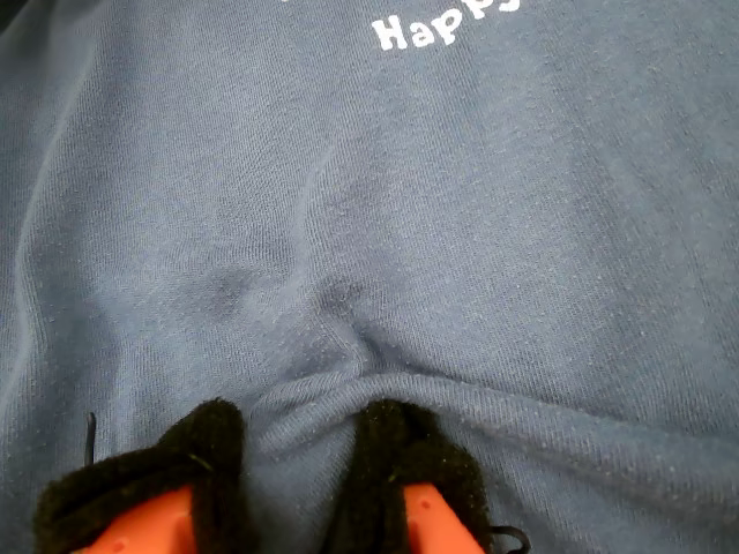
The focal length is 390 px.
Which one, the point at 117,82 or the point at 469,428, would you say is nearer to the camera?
the point at 469,428

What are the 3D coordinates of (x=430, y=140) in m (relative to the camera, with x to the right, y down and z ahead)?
(0.028, -0.041, 0.117)

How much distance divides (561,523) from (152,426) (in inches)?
4.08

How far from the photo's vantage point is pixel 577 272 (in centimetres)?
10.1

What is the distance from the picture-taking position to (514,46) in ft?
0.384

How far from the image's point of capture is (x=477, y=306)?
0.338 feet

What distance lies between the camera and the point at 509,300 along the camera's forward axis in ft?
0.335

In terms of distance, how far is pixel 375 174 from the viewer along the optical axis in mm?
116

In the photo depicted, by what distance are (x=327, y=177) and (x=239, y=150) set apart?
1.21 inches

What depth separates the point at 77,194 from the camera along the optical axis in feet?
0.406

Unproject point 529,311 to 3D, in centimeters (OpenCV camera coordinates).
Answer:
(4.9, 0.9, 10.1)

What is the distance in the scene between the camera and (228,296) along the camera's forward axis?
0.114 metres

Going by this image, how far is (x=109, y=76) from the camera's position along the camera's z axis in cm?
13.0

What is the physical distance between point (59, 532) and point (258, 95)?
120mm

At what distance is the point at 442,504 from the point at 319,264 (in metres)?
0.063

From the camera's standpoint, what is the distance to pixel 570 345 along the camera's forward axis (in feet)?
0.318

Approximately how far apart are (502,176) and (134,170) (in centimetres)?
11.3

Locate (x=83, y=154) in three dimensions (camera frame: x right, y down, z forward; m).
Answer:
(-0.081, -0.039, 0.125)

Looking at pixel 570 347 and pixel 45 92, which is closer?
pixel 570 347

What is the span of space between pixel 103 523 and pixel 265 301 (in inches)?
2.35
